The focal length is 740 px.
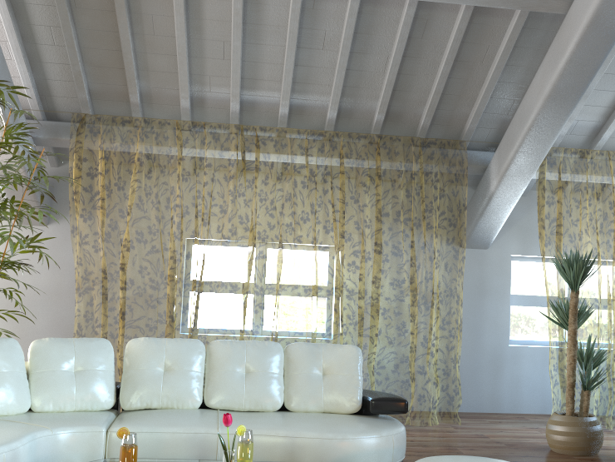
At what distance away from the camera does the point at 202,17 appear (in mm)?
5642

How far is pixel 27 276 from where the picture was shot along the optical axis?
23.3 ft

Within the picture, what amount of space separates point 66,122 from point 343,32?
2.64m

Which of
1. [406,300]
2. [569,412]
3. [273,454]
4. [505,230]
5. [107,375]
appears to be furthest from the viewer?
[406,300]

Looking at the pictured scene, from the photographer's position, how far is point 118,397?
14.7ft

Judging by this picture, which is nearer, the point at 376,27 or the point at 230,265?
the point at 376,27

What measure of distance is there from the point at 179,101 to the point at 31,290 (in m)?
2.34

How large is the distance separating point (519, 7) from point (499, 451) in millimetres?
3244

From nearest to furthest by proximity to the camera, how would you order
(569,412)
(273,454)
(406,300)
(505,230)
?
(273,454), (569,412), (505,230), (406,300)

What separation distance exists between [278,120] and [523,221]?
283 centimetres

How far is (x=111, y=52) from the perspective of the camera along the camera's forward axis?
597 centimetres

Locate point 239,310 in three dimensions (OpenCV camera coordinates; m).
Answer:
(-1.11, 1.30, 12.20)

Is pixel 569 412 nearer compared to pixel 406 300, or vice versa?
pixel 569 412

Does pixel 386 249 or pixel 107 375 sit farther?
pixel 386 249

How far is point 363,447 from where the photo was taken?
156 inches

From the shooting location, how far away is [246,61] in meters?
6.04

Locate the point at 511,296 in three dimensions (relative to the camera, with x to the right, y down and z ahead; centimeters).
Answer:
(214, 69, 764)

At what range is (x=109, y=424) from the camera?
4.07 m

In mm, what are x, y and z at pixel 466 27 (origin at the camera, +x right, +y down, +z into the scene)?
(1244, -1585, 5706)

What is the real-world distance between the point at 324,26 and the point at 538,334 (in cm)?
402

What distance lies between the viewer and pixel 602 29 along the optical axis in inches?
194

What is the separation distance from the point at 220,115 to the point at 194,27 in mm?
1040

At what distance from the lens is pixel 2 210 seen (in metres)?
5.29
